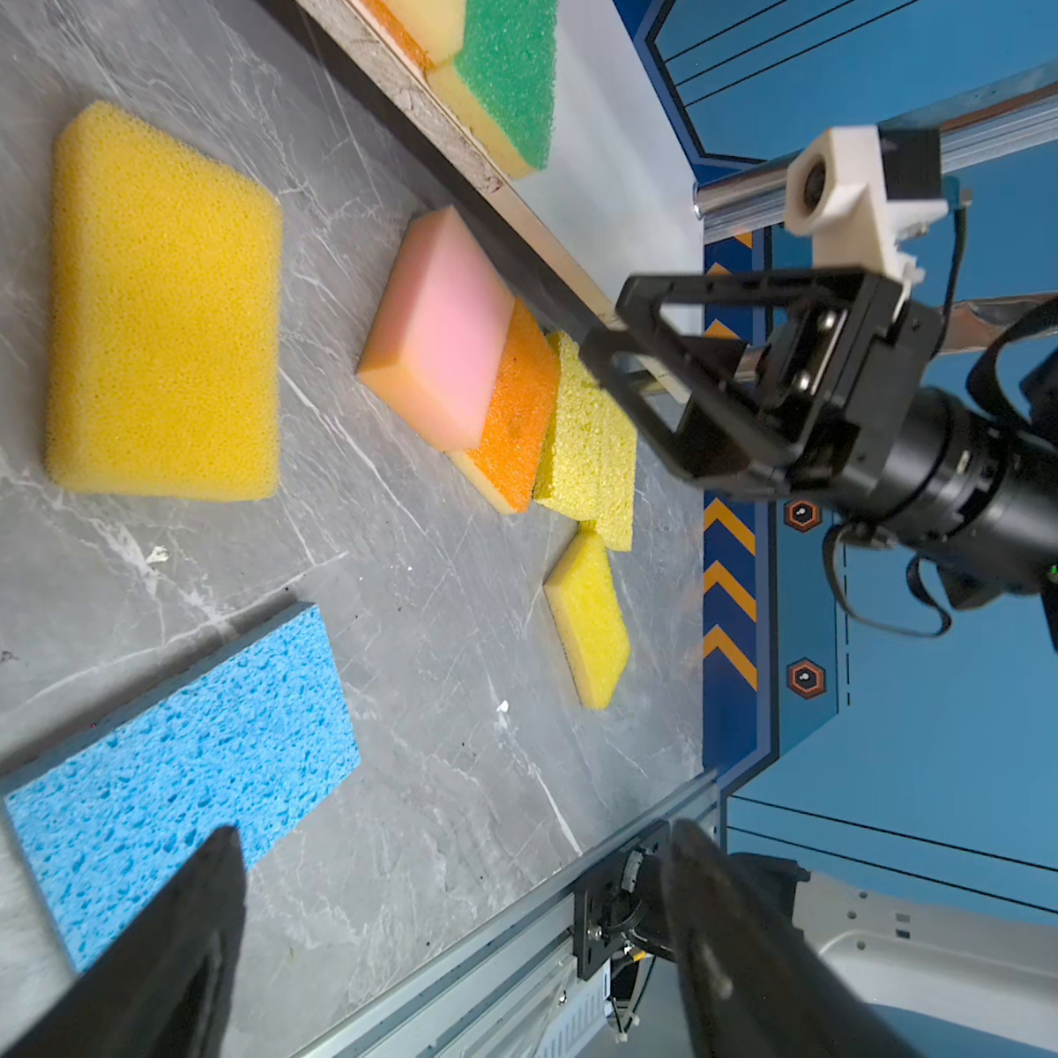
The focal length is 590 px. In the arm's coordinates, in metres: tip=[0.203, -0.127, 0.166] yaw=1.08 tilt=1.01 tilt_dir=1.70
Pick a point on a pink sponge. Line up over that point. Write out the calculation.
Pink sponge: at (440, 324)
Spot straight below the gripper: (57, 705)
Gap right in the picture ≈ 0.155 m
Gap up in the picture ≈ 0.153 m
Picture right, in the arm's axes = (cos(yaw), sin(yaw)) = (cos(1.08), sin(1.08)) = (0.471, 0.882)
Picture up, in the arm's axes = (-sin(yaw), cos(yaw)) = (-0.882, 0.471)
Move = gap right × picture right + gap up × picture up = 0.155 × (0.471, 0.882) + 0.153 × (-0.882, 0.471) = (-0.062, 0.209) m
New position = tip + move = (0.203, -0.127) + (-0.062, 0.209) = (0.141, 0.082) m
Distance to move = √((-0.062)² + 0.209²) = 0.218 m
Lined up already (within 0.02 m)? 0.218 ≥ 0.02, so no
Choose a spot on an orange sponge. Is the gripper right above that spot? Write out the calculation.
Orange sponge: at (499, 465)
Spot straight below the gripper: (57, 705)
Gap right in the picture ≈ 0.223 m
Gap up in the picture ≈ 0.094 m
Picture right, in the arm's axes = (cos(yaw), sin(yaw)) = (cos(1.08), sin(1.08)) = (0.471, 0.882)
Picture up, in the arm's axes = (-sin(yaw), cos(yaw)) = (-0.882, 0.471)
Move = gap right × picture right + gap up × picture up = 0.223 × (0.471, 0.882) + 0.094 × (-0.882, 0.471) = (0.022, 0.241) m
New position = tip + move = (0.203, -0.127) + (0.022, 0.241) = (0.225, 0.114) m
Distance to move = √(0.022² + 0.241²) = 0.242 m
Lined up (within 0.02 m)? 0.242 ≥ 0.02, so no
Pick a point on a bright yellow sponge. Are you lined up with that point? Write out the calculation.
Bright yellow sponge: at (587, 472)
Spot straight below the gripper: (57, 705)
Gap right in the picture ≈ 0.352 m
Gap up in the picture ≈ 0.102 m
Picture right, in the arm's axes = (cos(yaw), sin(yaw)) = (cos(1.08), sin(1.08)) = (0.471, 0.882)
Picture up, in the arm's axes = (-sin(yaw), cos(yaw)) = (-0.882, 0.471)
Move = gap right × picture right + gap up × picture up = 0.352 × (0.471, 0.882) + 0.102 × (-0.882, 0.471) = (0.076, 0.359) m
New position = tip + move = (0.203, -0.127) + (0.076, 0.359) = (0.279, 0.232) m
Distance to move = √(0.076² + 0.359²) = 0.367 m
Lined up (within 0.02 m)? 0.367 ≥ 0.02, so no
